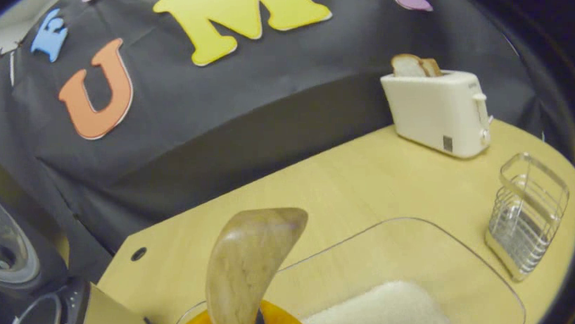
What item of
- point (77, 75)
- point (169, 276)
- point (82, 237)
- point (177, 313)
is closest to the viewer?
point (177, 313)

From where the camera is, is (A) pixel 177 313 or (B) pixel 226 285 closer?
(B) pixel 226 285

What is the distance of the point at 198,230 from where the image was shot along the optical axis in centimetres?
46.1

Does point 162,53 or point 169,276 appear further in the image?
point 162,53

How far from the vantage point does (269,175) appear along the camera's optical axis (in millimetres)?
621

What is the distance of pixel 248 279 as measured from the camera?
76 mm

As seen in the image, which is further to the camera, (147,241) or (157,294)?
(147,241)

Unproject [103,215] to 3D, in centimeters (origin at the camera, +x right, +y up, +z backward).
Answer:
(-68.5, -19.1, -65.0)

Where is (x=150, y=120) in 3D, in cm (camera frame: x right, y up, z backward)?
(-35.1, 15.0, -54.3)

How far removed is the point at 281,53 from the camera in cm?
49.4

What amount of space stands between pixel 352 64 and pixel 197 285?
610 millimetres

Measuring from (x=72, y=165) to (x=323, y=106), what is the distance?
0.825 meters

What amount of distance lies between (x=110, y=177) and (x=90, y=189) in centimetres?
14.5

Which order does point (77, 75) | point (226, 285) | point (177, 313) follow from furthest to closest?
point (77, 75)
point (177, 313)
point (226, 285)

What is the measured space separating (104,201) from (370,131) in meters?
0.898

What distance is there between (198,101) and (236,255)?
1.774ft

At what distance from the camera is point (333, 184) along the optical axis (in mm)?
458

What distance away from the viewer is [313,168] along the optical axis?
561 millimetres

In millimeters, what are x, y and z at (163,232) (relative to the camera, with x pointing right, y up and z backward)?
(-321, -199, -514)

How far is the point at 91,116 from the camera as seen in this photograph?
519 mm

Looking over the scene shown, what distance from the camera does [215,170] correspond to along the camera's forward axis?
614 mm

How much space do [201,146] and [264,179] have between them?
0.630ft

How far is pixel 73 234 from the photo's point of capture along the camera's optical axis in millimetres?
586
